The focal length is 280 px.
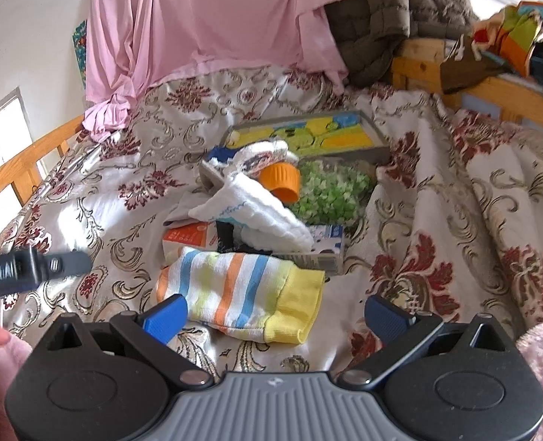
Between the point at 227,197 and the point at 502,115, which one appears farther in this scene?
the point at 502,115

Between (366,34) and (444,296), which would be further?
(366,34)

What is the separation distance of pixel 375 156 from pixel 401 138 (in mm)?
100

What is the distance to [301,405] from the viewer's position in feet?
0.153

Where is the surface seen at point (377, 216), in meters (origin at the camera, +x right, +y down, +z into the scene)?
(0.144, -0.006, 0.359)

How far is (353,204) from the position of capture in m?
0.357

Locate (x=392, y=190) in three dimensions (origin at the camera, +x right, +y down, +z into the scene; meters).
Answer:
(0.191, -0.049, 0.407)

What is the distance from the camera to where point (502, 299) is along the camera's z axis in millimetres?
208

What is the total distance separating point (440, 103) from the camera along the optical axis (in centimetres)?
47.0

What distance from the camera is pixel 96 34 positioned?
2.917ft

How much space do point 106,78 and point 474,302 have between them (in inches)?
57.93

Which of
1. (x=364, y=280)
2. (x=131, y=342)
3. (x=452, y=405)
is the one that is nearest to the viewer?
(x=452, y=405)

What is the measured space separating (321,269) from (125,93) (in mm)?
1100

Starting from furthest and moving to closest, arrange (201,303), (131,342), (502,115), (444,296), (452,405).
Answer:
(502,115) → (201,303) → (444,296) → (131,342) → (452,405)

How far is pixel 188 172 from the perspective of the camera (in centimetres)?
61.9

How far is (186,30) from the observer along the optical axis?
3.076 ft

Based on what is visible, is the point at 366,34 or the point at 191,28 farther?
the point at 191,28

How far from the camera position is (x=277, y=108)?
29.48 inches

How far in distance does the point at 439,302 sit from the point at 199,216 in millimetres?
266

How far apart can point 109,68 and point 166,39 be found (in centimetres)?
30.8

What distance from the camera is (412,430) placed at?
3.5 cm

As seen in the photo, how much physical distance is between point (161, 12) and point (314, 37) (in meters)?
0.713

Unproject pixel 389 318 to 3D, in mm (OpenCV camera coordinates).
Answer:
(46, 38, 96)
